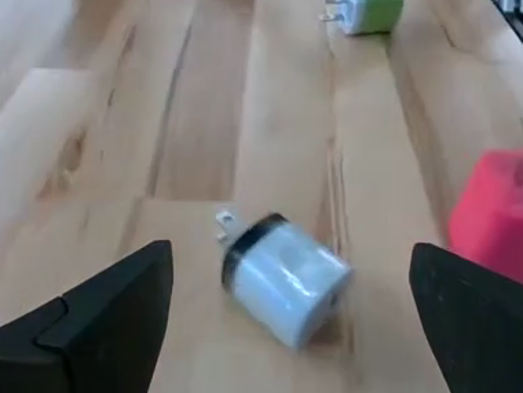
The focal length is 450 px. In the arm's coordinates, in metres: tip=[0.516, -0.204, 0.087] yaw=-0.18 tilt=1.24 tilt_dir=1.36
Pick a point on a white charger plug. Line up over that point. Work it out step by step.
White charger plug: pixel (282, 272)
Going straight down, the gripper lands at: (271, 384)
Offset right in the image ~ 0.001 m
Offset up in the image ~ 0.019 m
Image right, in the arm's axes = (cos(yaw), sin(yaw)) = (cos(-0.18), sin(-0.18)) = (0.984, -0.179)
Image up, in the arm's axes = (-sin(yaw), cos(yaw)) = (0.179, 0.984)
Move = offset right * image right + offset up * image up = 0.001 * (0.984, -0.179) + 0.019 * (0.179, 0.984) = (0.004, 0.019) m
New position = tip + move = (0.516, -0.204) + (0.004, 0.019) = (0.520, -0.185) m
Distance to move = sqrt(0.004**2 + 0.019**2) = 0.019 m
Lined up before the move (within 0.02 m)? 0.019 < 0.02, so yes
